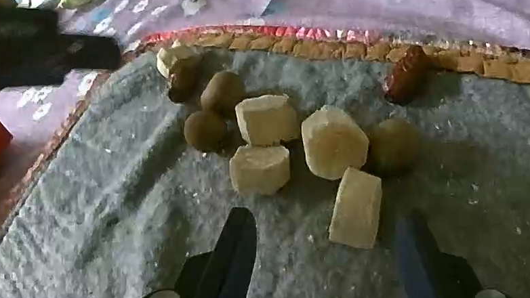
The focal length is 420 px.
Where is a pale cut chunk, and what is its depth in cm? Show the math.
Pixel: (356, 208)
Edge pixels: (350, 246), (365, 172)
Span in pixels = sqrt((365 - 350)**2 + (246 - 172)**2) = 76 px
Real span ~ 2.9 cm
Depth = focal length * real span / span in pixels = 420 * 2.9 / 76 = 16.0 cm
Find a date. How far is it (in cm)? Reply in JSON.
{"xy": [407, 66], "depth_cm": 20.3}
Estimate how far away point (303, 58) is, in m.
0.240
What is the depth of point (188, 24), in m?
0.316
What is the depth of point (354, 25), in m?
0.251
